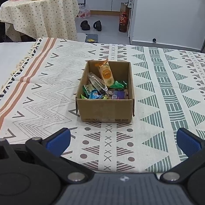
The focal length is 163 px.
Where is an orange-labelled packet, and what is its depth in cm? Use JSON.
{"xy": [106, 74], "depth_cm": 54.9}
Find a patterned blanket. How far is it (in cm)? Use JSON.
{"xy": [169, 86], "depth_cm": 64.5}
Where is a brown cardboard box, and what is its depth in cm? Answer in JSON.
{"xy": [105, 110], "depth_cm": 42.8}
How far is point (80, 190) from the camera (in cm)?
5.0
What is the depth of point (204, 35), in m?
1.761
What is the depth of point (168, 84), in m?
0.655
